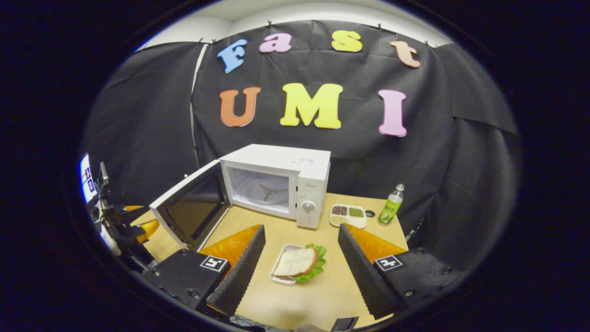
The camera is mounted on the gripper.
**Depth reading at pixel [351, 130]?**
0.733 metres

**What is the true 3D distance from pixel [230, 115] to pixel [187, 221]?**
0.819 metres

**Range to pixel [230, 115]?**
0.875 metres

**Tell me the distance from the viewpoint to pixel [211, 217].**
0.461 metres

